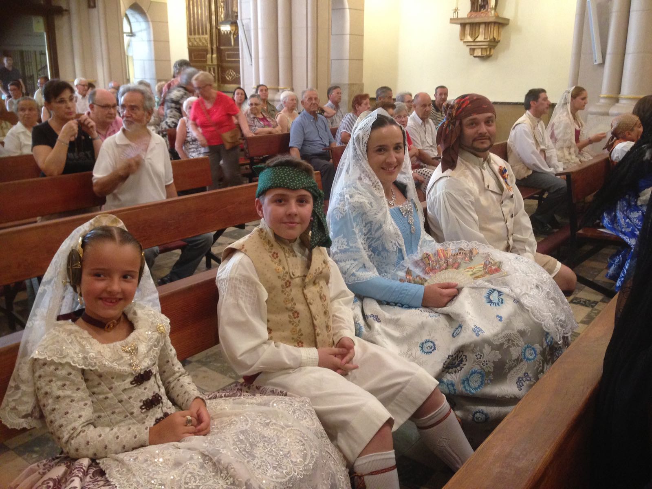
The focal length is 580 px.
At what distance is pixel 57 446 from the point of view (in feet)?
8.18

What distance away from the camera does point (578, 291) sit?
4402mm

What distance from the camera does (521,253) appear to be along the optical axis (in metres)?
3.14

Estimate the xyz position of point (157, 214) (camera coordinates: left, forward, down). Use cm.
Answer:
(92, 315, -16)

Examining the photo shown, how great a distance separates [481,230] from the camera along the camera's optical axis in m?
3.09

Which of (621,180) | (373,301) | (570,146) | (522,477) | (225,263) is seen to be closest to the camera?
(522,477)

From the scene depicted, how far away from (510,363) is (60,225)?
2.03m

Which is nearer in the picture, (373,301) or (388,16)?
(373,301)

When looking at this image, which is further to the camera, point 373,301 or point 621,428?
point 373,301

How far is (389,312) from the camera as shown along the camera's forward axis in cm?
241

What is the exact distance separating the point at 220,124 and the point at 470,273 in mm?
4191

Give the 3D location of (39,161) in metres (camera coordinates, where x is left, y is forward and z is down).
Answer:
(1.89, 3.84, -0.55)

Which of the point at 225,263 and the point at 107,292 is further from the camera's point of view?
the point at 225,263

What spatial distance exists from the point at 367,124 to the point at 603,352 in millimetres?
1440

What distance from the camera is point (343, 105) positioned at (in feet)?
34.9

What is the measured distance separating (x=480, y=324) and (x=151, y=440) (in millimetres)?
1348

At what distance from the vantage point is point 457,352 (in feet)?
7.51

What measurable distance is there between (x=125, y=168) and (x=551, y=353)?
8.72 ft

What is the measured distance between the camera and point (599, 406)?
1.36m

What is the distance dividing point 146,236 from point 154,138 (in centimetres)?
103

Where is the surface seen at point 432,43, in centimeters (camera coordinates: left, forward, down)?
(-212, 1159, -401)

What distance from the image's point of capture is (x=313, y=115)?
6844 mm

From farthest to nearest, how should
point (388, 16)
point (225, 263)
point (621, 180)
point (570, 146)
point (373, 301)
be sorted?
point (388, 16), point (570, 146), point (621, 180), point (373, 301), point (225, 263)
